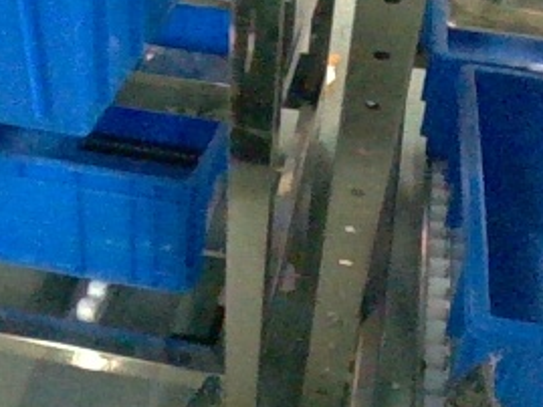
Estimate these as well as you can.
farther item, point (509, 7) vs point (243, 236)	Point (243, 236)
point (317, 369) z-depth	90 centimeters
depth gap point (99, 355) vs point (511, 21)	47 centimeters
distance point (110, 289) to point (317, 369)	27 centimeters
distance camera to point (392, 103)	65 centimeters
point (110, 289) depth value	98 centimeters
